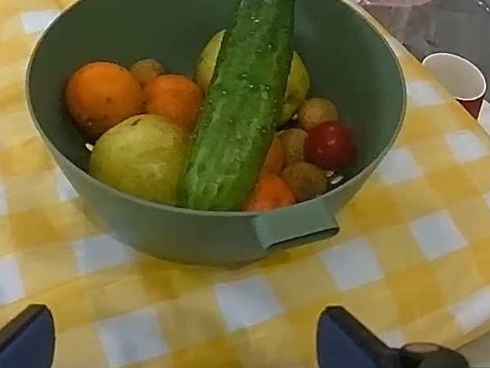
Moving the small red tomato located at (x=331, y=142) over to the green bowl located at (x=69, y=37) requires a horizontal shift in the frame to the left.
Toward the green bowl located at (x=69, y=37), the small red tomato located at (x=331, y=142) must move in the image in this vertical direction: up.
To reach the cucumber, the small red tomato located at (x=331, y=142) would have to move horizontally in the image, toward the left.
